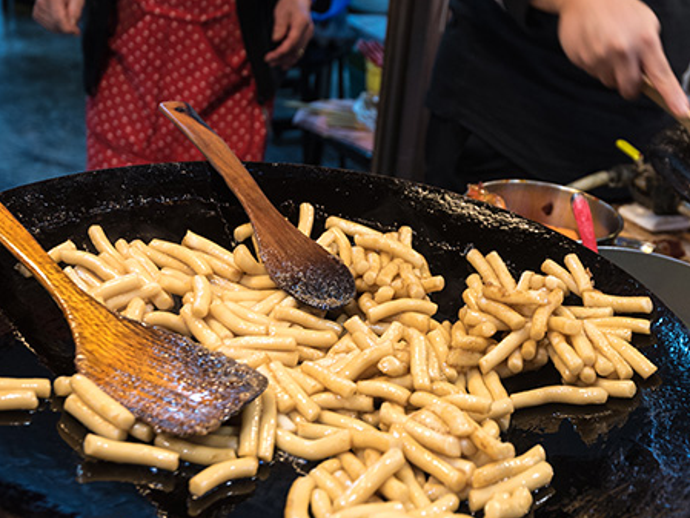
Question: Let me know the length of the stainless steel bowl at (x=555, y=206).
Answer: Around 0.19m long.

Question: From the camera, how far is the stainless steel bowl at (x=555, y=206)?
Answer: It's roughly 1.65m from the lens.

